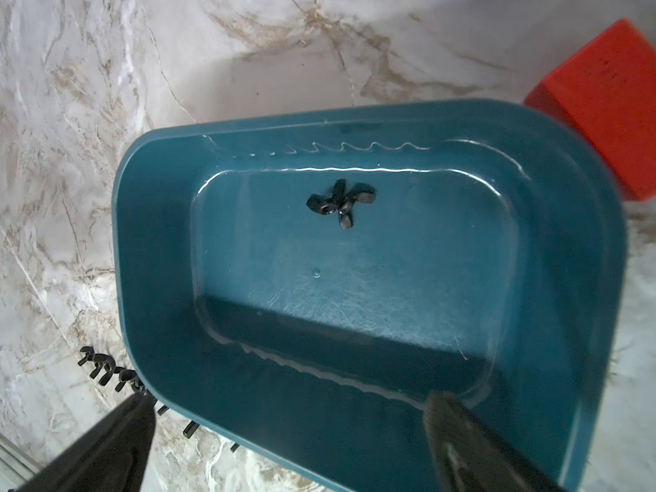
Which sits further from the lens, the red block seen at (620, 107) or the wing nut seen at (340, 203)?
the wing nut
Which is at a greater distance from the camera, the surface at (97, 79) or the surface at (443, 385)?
the surface at (97, 79)
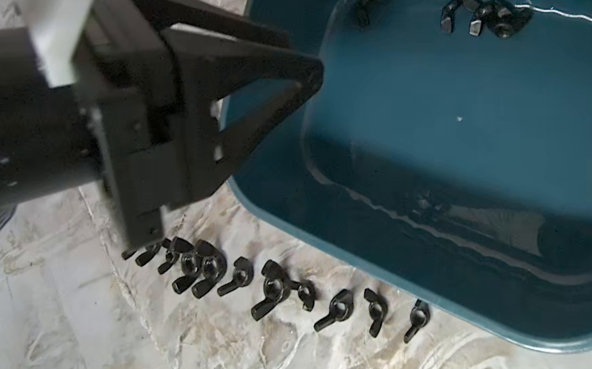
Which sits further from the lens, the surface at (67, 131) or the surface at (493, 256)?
the surface at (493, 256)
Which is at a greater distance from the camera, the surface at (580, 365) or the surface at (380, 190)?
the surface at (380, 190)
